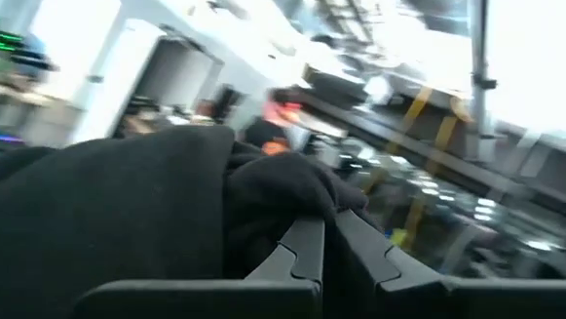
Give me the depth of the spot at 237,225. In cm, please. A rough figure will do.
11 cm.
Compute the depth of the spot at 182,211 in camera coordinates. In cm, please. A rough figure will do.
11 cm.
Next, the distance between the spot at 296,259 and the spot at 228,195. In cm, please. A rough figure will do.
5 cm.
How far does the spot at 296,259 lie from the point of view of this shot? In cm, please. A rough figure will do.
6 cm.
Checking: how far is the spot at 316,199 from my camera right now? In cm, please. A rough figure will do.
10 cm.
